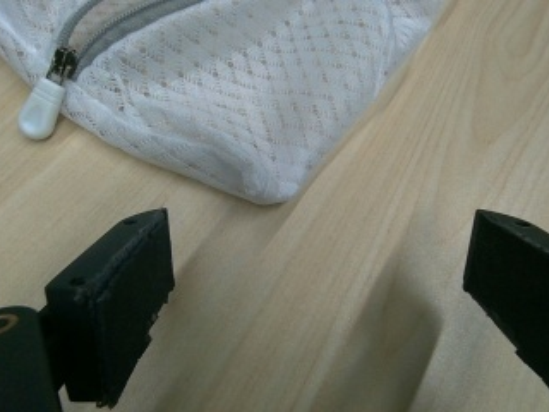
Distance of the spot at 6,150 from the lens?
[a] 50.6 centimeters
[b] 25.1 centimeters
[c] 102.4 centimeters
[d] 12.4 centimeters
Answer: [d] 12.4 centimeters
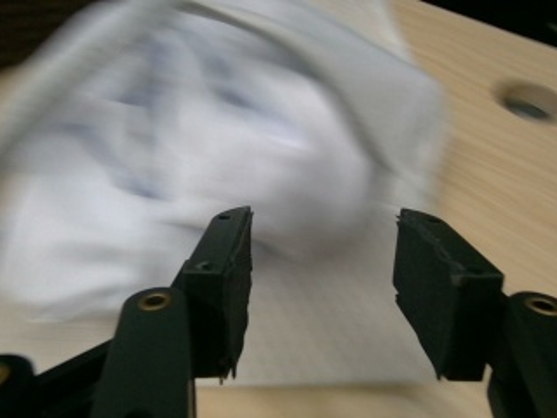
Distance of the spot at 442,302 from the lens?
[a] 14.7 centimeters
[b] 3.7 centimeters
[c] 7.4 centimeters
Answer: [c] 7.4 centimeters
